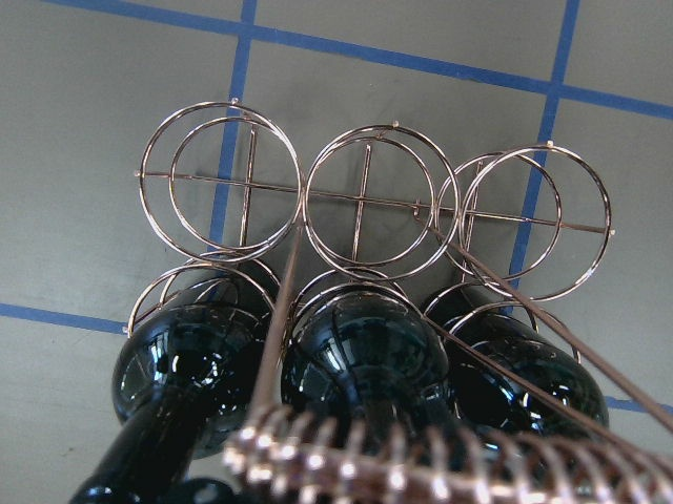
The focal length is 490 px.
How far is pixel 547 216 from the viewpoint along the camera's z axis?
1.258 feet

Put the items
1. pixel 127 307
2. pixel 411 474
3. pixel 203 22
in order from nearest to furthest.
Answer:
1. pixel 411 474
2. pixel 203 22
3. pixel 127 307

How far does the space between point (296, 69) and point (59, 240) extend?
8.81 inches

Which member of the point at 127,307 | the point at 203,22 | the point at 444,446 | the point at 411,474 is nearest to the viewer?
the point at 411,474

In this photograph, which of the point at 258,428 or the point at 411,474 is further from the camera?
the point at 258,428

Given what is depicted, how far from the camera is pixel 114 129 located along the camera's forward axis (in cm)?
36.3

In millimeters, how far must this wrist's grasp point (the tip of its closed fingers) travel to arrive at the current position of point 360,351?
26

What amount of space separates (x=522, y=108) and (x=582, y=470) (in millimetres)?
289

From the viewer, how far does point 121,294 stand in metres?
0.38

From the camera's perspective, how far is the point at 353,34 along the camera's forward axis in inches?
14.19

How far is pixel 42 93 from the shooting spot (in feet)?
1.17

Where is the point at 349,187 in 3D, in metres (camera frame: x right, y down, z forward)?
(0.005, -0.048, 0.375)

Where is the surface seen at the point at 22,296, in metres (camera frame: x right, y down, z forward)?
(-0.250, 0.037, 0.378)

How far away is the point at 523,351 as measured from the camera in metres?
0.24

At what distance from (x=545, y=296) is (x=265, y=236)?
0.22 m

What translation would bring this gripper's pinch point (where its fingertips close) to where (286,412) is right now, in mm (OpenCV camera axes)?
(-30, -5, 5)

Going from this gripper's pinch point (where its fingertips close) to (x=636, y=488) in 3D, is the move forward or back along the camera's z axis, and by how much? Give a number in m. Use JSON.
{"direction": "back", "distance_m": 0.021}

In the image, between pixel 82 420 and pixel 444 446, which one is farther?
pixel 82 420

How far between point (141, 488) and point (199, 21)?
1.058 ft

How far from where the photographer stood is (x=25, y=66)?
1.163 ft

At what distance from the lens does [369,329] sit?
0.17m

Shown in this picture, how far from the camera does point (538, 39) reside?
0.37 m

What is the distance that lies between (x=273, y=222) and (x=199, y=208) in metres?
0.06

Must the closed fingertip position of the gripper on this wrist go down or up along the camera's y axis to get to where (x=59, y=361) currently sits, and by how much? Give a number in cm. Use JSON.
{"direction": "down", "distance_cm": 3.0}

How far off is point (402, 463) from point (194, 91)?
329 mm

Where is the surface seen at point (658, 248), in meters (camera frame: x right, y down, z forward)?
(0.257, -0.001, 0.393)
